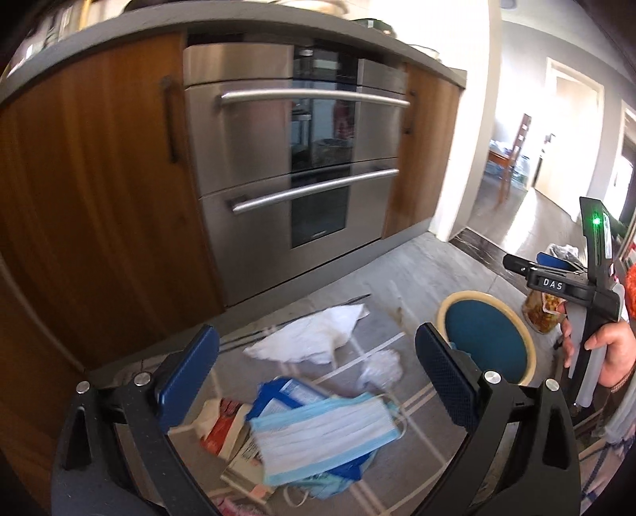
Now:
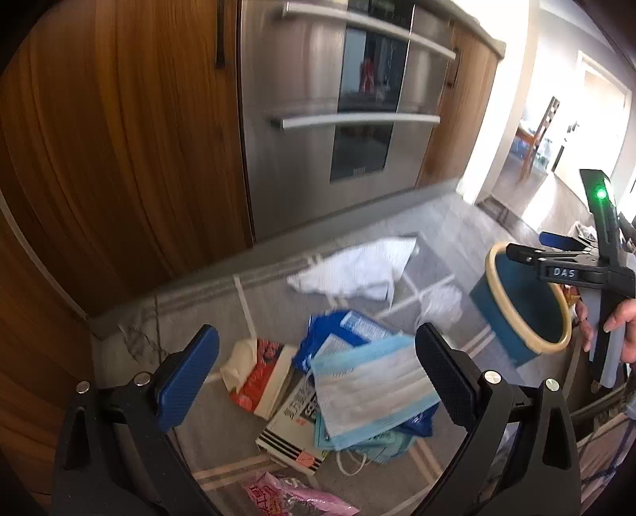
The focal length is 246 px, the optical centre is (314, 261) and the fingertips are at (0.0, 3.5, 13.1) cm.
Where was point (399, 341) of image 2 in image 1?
[332, 403]
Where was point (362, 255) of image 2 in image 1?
[310, 324]
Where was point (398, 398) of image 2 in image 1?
[328, 449]
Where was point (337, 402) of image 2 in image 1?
[274, 450]
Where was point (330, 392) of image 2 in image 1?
[267, 444]
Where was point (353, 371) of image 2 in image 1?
[287, 428]
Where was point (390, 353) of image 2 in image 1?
[321, 414]
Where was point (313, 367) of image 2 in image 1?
[254, 424]
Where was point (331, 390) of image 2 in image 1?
[269, 442]
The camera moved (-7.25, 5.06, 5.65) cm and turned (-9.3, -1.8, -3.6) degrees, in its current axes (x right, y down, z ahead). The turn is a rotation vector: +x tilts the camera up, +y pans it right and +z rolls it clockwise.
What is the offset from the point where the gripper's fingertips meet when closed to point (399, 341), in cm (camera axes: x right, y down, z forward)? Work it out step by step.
Match in image 1: (332, 403)
Lens distortion: too large to triangulate
Depth by eye ≈ 24.5 cm
Right of the camera ≈ 9.2 cm
Down from the camera ≈ 8.7 cm
From the fingertips = (right, down, depth) - fingertips = (9.2, 8.7, 24.5) - (0.0, 3.5, 13.1) = (9.2, 5.2, 11.4) cm
Between the fingers? no
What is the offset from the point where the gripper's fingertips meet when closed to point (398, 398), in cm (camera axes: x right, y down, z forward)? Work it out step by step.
Match in image 1: (328, 449)
Lens distortion: too large to triangulate
Depth by eye ≈ 20.3 cm
Right of the camera ≈ 8.2 cm
Down from the camera ≈ 13.5 cm
From the fingertips = (right, down, depth) - fingertips = (8.2, 13.5, 20.3) - (0.0, 3.5, 13.1) = (8.2, 10.0, 7.2) cm
Between the fingers? no
